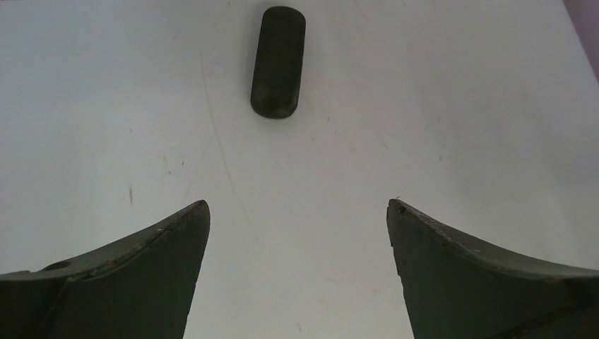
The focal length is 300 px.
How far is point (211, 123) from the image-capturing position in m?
0.389

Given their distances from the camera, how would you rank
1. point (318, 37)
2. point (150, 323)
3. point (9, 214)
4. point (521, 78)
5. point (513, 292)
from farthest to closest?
point (521, 78)
point (318, 37)
point (9, 214)
point (150, 323)
point (513, 292)

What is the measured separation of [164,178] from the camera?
363 millimetres

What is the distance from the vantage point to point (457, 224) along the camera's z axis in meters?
0.428

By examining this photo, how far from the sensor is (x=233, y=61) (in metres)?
0.412

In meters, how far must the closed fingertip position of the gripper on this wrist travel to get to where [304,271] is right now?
0.248

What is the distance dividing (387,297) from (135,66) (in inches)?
17.23

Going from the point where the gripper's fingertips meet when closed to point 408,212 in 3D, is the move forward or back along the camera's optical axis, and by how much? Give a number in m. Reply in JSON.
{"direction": "back", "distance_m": 0.027}

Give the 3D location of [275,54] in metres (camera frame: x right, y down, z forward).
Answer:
(-0.032, -0.149, 0.388)

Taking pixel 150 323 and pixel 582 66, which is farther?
pixel 582 66

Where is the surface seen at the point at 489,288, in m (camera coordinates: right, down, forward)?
(0.043, 0.027, 0.068)

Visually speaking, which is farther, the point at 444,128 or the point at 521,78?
the point at 521,78

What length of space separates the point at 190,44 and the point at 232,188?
20.4 centimetres

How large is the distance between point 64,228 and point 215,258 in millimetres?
167

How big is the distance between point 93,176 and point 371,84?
0.383 meters

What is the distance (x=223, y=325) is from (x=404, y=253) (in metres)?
0.291

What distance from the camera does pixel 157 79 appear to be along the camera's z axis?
0.386 meters

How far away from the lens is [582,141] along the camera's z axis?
50.8 centimetres

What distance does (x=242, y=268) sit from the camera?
0.360 meters

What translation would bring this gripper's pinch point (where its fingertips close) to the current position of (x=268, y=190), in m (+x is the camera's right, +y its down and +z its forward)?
(-0.040, 0.007, 0.236)

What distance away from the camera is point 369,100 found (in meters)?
0.441

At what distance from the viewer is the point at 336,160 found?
0.412 meters

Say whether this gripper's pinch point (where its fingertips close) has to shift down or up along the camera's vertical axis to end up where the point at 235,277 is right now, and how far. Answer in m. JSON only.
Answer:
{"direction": "down", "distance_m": 0.109}

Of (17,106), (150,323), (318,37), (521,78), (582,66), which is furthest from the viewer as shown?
(582,66)

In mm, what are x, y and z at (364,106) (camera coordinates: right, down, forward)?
(92, -93, 438)

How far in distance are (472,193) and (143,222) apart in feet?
1.465
